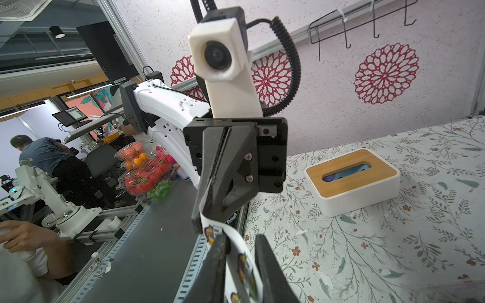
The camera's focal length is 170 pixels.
Vector, fingertips to the wooden lid, camera axes x right, y down, z forward, cm. Answer: 26.7, 1.6, 31.1
